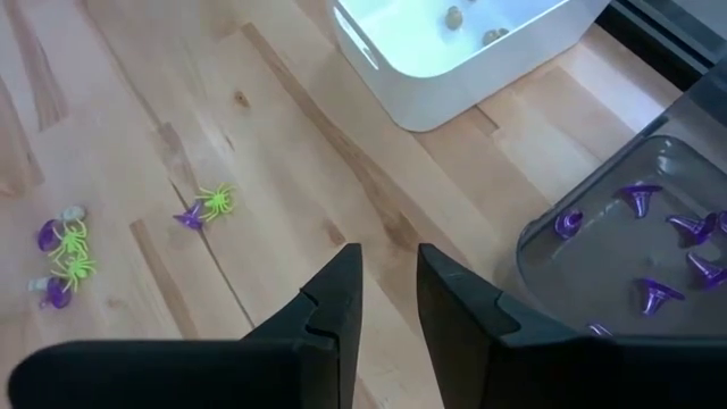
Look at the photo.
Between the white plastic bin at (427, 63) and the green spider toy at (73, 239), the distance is 12.2 inches.
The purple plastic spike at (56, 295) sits 10.5 inches from the camera.
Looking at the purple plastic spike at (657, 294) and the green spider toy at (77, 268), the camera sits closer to the purple plastic spike.
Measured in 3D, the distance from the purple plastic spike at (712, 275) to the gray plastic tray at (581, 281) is 3.1 inches.
